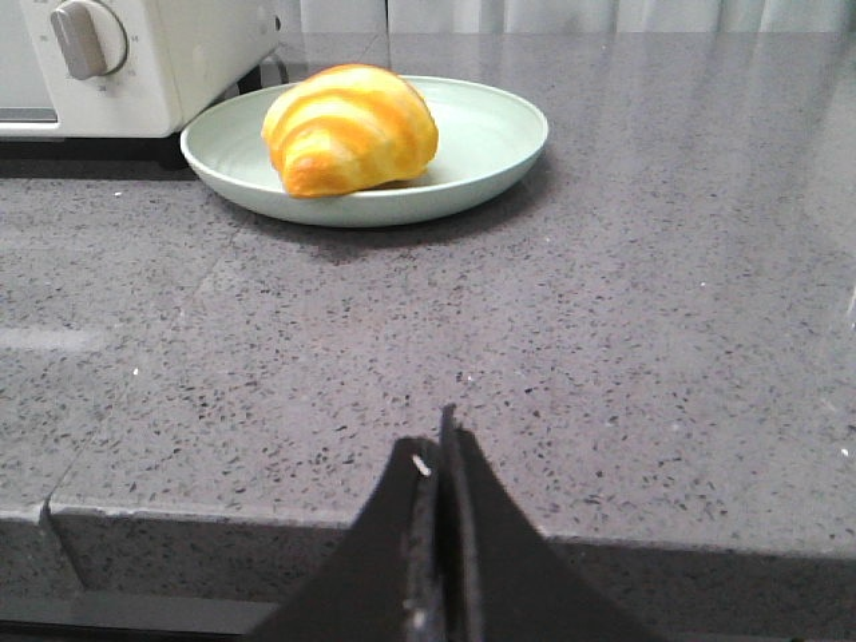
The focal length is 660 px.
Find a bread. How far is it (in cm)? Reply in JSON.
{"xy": [352, 130], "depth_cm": 27.8}
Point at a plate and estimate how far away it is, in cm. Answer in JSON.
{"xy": [491, 130], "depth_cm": 40.1}
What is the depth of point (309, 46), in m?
0.66
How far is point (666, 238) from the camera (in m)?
0.30
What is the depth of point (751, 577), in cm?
16.9
